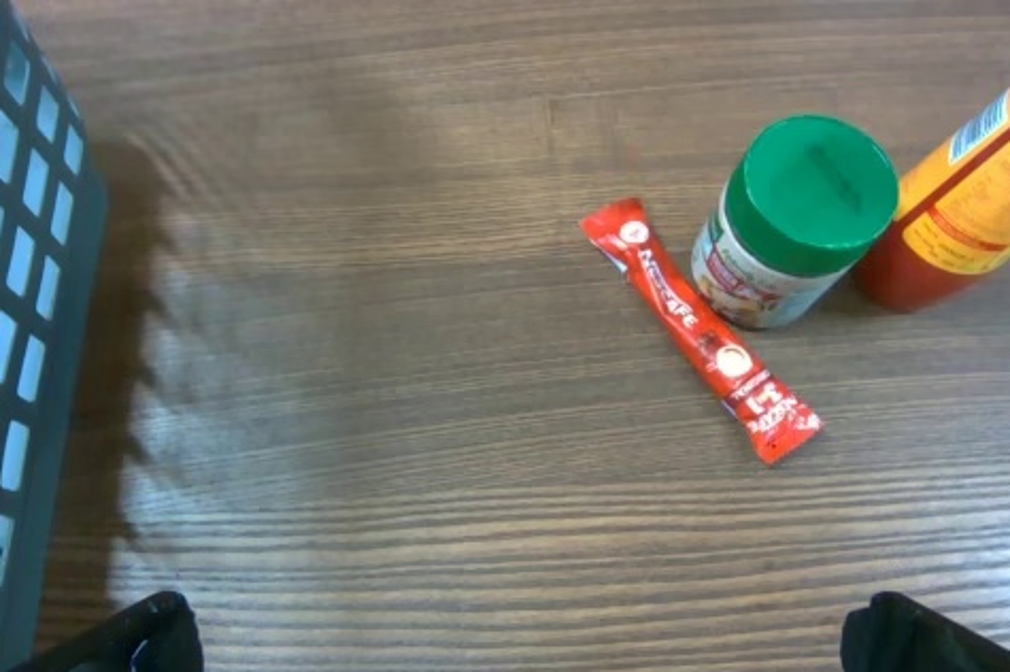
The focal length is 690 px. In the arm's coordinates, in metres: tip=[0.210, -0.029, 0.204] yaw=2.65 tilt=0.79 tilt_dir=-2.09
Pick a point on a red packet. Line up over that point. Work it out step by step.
Red packet: pixel (779, 422)
Going straight down, the gripper lands at: (513, 625)
Error right in the picture ~ 0.124 m
Error up in the picture ~ 0.091 m
Picture right, in the arm's axes = (cos(yaw), sin(yaw)) = (cos(2.65), sin(2.65)) = (-0.882, 0.472)
Picture up, in the arm's axes = (-sin(yaw), cos(yaw)) = (-0.472, -0.882)
Move = error right * picture right + error up * picture up = 0.124 * (-0.882, 0.472) + 0.091 * (-0.472, -0.882) = (-0.152, -0.022) m
New position = tip + move = (0.210, -0.029) + (-0.152, -0.022) = (0.058, -0.051) m
Distance to move = sqrt((-0.152)**2 + (-0.022)**2) = 0.154 m
Lined up to begin with (within 0.02 m)? 0.154 >= 0.02, so no
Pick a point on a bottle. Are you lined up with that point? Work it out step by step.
Bottle: pixel (991, 188)
Going straight down, the gripper lands at: (513, 625)
Error right in the picture ~ 0.191 m
Error up in the picture ~ 0.169 m
Picture right, in the arm's axes = (cos(yaw), sin(yaw)) = (cos(2.65), sin(2.65)) = (-0.882, 0.472)
Picture up, in the arm's axes = (-sin(yaw), cos(yaw)) = (-0.472, -0.882)
Move = error right * picture right + error up * picture up = 0.191 * (-0.882, 0.472) + 0.169 * (-0.472, -0.882) = (-0.248, -0.059) m
New position = tip + move = (0.210, -0.029) + (-0.248, -0.059) = (-0.038, -0.088) m
Distance to move = sqrt((-0.248)**2 + (-0.059)**2) = 0.255 m
Lined up (within 0.02 m)? 0.255 >= 0.02, so no
